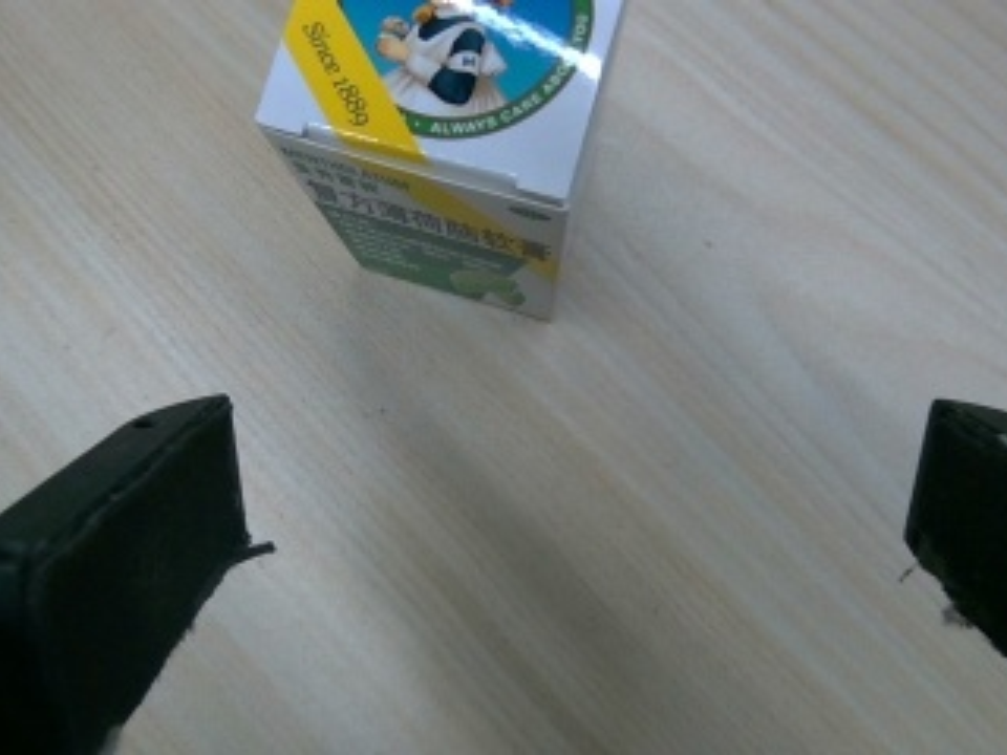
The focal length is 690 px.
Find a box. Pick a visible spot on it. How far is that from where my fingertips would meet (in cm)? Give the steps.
Where the fingertips would meet: at (565, 416), depth ≈ 11.2 cm
Box: at (426, 105), depth ≈ 9.4 cm
Ahead = object depth − fingertip depth = 9.4 − 11.2 = -1.8 cm
Right of the fingertips ≈ -2.1 cm
Down from the fingertips ≈ -4.4 cm
Distance = √(ahead² + right² + down²) = √((-1.8)² + (-2.1)² + (-4.4)²) = 5.2 cm
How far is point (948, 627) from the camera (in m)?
0.142
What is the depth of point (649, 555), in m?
0.145
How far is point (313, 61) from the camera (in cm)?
9.5
